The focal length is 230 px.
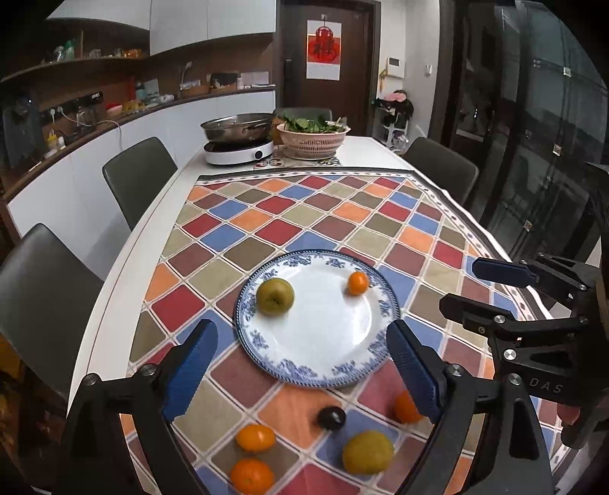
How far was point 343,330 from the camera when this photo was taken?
285 mm

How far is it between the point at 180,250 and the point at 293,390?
1.050 feet

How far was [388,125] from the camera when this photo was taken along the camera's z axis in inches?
70.88

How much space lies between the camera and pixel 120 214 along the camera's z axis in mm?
935

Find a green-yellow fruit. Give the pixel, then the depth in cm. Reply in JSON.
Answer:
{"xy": [275, 296], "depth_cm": 28.0}

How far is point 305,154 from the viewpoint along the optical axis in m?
0.72

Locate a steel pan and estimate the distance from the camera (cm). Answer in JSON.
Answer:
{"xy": [238, 131], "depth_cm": 62.8}

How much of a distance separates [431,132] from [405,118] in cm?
33.6

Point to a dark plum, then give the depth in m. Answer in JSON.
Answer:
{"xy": [332, 418], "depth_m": 0.187}

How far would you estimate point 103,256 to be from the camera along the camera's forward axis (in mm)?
806

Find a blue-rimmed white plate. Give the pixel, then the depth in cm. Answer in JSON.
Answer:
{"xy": [324, 324], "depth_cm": 29.2}

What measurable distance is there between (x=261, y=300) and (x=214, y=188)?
435mm

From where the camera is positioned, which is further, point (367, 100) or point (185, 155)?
point (367, 100)

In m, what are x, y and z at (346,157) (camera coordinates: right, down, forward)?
(0.163, -0.367, 0.786)

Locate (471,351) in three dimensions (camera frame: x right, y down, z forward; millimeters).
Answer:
(242, 132, 250)

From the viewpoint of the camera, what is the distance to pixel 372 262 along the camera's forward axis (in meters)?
0.38

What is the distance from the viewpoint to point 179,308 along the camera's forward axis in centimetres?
30.5

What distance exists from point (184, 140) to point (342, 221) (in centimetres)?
178.6

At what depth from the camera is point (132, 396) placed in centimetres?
5.5

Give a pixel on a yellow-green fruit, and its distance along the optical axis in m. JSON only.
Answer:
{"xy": [367, 452], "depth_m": 0.144}

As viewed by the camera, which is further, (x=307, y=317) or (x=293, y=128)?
(x=293, y=128)

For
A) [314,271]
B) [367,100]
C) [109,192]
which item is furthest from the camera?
[367,100]
